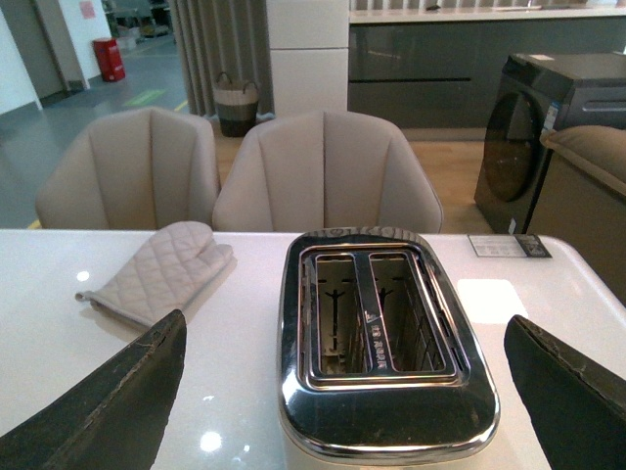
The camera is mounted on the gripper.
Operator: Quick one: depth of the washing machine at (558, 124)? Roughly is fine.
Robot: 62 inches.
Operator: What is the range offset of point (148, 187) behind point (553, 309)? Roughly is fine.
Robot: 16 inches.
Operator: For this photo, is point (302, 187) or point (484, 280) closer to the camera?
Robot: Point (484, 280).
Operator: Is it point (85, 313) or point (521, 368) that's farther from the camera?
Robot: Point (85, 313).
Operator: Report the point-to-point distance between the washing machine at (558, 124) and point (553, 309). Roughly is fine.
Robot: 51 inches.
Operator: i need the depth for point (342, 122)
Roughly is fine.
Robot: 36 inches.
